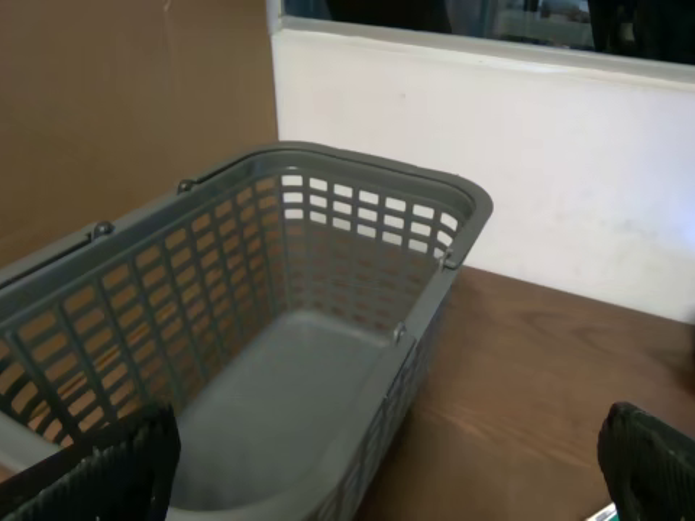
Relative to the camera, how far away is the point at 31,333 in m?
0.39

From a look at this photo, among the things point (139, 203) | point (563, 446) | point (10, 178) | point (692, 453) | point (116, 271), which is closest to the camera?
point (692, 453)

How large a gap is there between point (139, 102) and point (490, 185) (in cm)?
52.6

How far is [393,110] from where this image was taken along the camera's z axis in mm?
784

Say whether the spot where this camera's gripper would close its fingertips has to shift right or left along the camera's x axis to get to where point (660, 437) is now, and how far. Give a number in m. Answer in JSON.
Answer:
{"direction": "right", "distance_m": 0.044}

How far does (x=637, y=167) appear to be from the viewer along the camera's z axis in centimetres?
64.6

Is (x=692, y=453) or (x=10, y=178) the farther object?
(x=10, y=178)

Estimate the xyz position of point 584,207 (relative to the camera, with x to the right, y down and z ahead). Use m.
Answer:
(0.373, -0.083, 0.711)

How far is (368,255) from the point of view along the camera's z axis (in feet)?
1.97

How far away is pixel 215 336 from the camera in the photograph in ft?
1.90

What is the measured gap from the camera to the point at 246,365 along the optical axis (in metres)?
0.62

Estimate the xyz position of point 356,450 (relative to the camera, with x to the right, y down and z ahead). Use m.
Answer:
(0.005, 0.099, 0.244)

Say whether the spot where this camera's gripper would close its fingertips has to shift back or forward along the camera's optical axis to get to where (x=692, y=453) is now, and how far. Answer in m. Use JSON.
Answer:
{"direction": "back", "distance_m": 0.030}

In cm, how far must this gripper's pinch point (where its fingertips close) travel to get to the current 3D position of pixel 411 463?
48.9

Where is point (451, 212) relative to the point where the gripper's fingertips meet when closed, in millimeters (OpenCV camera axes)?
(107, -87, 412)

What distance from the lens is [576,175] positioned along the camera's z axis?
2.274ft

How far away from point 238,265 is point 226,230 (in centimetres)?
5.1

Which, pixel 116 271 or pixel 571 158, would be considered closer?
pixel 116 271

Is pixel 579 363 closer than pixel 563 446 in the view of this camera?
No

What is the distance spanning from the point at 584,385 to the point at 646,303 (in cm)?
22.6

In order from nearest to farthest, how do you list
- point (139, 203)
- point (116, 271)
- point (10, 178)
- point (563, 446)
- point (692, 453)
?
point (692, 453), point (116, 271), point (10, 178), point (563, 446), point (139, 203)

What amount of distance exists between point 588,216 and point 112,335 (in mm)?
666

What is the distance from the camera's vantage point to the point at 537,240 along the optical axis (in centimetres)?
77.2

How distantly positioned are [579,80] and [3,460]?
71.9cm

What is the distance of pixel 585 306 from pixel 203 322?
1.971ft

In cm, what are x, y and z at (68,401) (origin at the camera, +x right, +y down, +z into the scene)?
(-23.0, 11.7, 40.7)

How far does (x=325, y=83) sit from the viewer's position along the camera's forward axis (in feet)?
2.69
